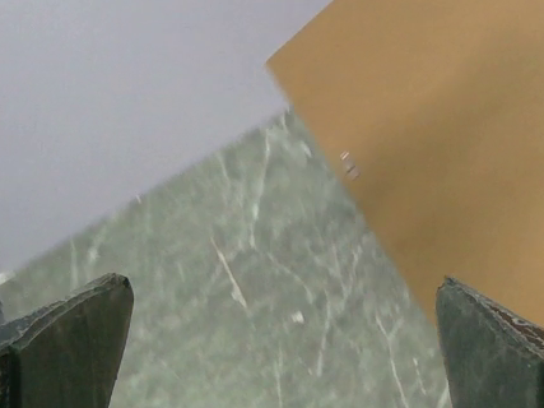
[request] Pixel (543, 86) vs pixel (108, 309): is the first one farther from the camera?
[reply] Yes.
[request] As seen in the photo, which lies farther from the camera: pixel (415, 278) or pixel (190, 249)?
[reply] pixel (190, 249)
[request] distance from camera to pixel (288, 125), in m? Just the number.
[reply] 0.753
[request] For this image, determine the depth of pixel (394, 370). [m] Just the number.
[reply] 0.557
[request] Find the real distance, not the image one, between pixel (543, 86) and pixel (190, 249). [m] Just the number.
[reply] 0.460
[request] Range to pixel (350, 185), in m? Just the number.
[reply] 0.434
